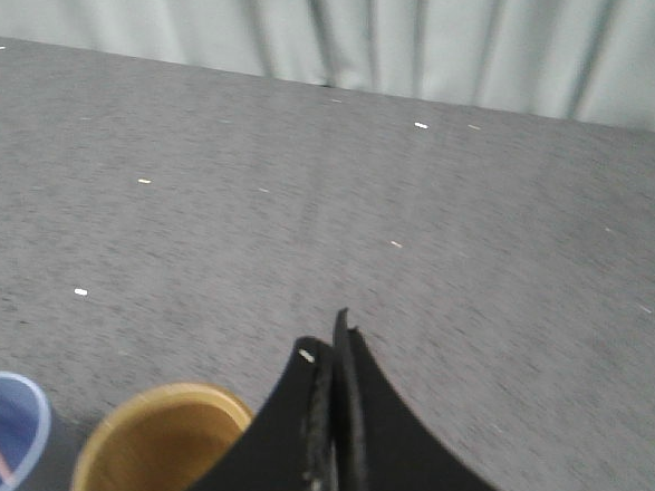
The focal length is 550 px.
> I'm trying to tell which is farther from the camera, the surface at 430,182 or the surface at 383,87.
surface at 383,87
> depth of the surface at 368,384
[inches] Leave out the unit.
3.6
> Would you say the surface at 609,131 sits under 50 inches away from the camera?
Yes
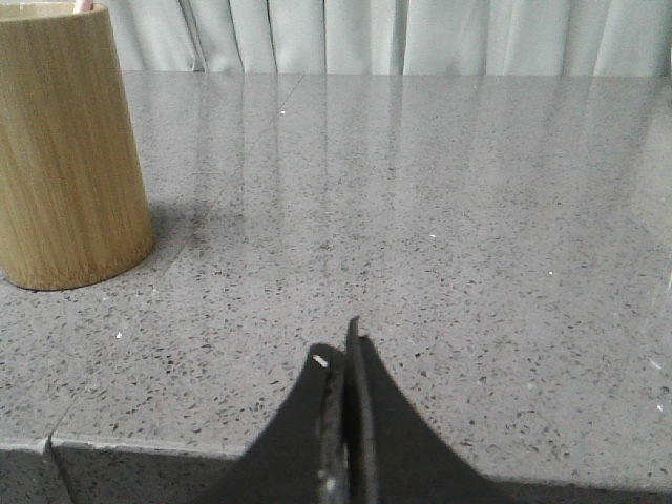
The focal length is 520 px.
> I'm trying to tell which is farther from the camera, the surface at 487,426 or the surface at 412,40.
surface at 412,40
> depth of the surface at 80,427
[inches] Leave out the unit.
7.6
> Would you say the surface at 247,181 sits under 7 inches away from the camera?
No
